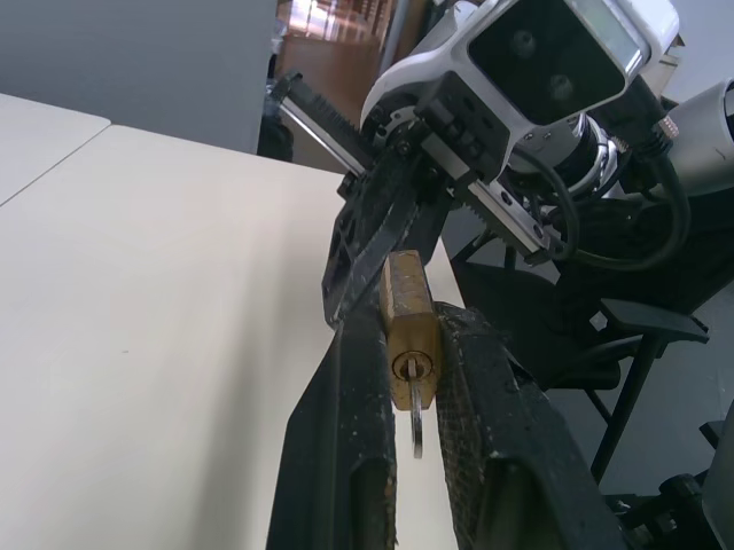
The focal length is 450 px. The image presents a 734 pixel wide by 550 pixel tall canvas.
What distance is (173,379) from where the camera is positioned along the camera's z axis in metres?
0.26

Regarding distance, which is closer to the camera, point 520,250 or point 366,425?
point 366,425

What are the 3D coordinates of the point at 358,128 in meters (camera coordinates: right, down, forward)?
(-0.003, -0.056, 0.170)

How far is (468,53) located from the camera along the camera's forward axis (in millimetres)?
134

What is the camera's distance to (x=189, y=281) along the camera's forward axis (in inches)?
13.10

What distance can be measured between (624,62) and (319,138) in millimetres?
98

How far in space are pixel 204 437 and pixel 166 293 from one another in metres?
0.12

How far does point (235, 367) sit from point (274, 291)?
3.21 inches

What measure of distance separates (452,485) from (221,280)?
0.30 meters

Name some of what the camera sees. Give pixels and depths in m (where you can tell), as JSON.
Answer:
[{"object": "brass padlock", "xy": [411, 329], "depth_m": 0.087}, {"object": "key", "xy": [415, 426]}]

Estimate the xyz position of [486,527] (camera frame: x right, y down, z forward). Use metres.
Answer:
(0.017, 0.035, 0.063)

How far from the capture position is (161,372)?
0.26 meters

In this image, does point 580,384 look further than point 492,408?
Yes

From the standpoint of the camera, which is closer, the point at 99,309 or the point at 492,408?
the point at 492,408

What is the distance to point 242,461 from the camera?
0.23 m

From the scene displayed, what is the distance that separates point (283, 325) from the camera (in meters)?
0.32

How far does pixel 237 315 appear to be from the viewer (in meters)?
0.32

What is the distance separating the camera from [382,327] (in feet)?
0.28
